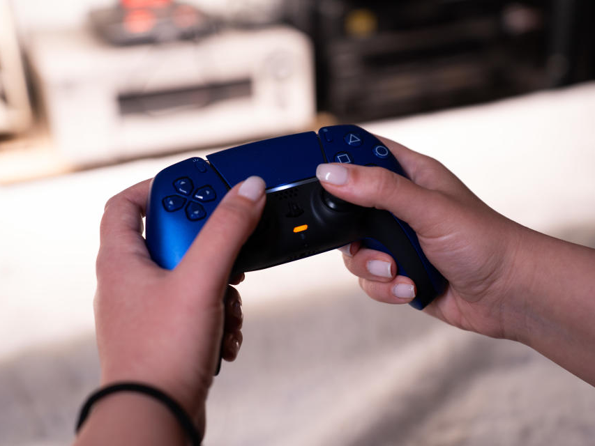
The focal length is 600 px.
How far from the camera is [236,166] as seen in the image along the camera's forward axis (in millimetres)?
567

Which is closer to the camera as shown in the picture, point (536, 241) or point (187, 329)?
point (187, 329)

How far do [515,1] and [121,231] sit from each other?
2.57 metres

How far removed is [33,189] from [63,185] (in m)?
0.04

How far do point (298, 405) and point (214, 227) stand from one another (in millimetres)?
262

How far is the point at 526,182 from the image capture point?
90 cm

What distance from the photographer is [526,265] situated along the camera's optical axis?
596mm

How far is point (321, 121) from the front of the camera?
2.53 metres

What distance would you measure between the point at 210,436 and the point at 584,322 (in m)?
0.38

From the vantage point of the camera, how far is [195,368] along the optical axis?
0.43 meters

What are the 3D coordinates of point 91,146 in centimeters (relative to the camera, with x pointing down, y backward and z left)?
(-28, -218, 75)

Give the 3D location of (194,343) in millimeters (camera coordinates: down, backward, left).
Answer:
(87, -430, 74)

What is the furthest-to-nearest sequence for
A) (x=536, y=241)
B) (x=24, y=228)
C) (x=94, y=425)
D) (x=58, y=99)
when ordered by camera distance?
(x=58, y=99) > (x=24, y=228) > (x=536, y=241) > (x=94, y=425)

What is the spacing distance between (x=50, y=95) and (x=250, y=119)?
2.41 ft

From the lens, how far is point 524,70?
2639 mm

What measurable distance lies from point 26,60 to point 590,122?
7.48ft

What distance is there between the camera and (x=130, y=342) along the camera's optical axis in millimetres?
424

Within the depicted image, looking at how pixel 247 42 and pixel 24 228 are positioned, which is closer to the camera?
pixel 24 228

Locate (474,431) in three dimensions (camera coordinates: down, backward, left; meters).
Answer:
(0.21, -0.60, -0.18)

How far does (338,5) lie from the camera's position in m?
2.30

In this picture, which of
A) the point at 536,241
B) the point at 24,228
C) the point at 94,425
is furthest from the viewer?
the point at 24,228

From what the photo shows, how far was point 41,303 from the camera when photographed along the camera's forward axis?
0.66 metres

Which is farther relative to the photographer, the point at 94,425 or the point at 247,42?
the point at 247,42
